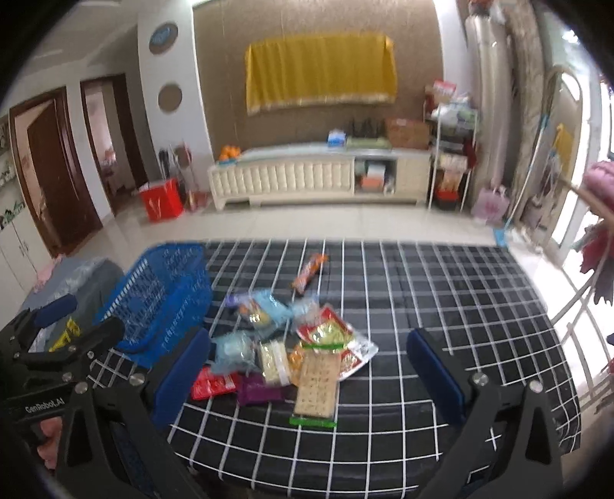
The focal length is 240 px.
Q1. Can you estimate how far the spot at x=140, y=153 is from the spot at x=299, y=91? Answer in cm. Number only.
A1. 277.3

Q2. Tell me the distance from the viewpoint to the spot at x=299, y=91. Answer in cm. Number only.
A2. 146.6

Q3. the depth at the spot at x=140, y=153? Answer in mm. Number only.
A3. 2623

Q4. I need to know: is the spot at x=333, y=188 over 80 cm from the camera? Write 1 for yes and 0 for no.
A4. 1

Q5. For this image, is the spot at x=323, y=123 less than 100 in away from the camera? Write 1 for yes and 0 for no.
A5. 1

